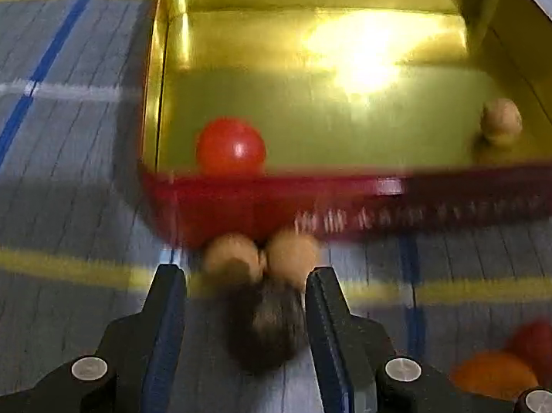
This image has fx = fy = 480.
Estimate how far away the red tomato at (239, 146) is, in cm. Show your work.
True size ≈ 3.0 cm
Edges: (196, 146), (264, 146)
Size in the image = 264 - 196 = 68 px
Depth = focal length × true size / size in the image = 480 × 3.0 / 68 = 21.2 cm
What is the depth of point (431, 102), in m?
0.262
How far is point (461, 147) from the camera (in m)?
0.239
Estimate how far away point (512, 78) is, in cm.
28.0
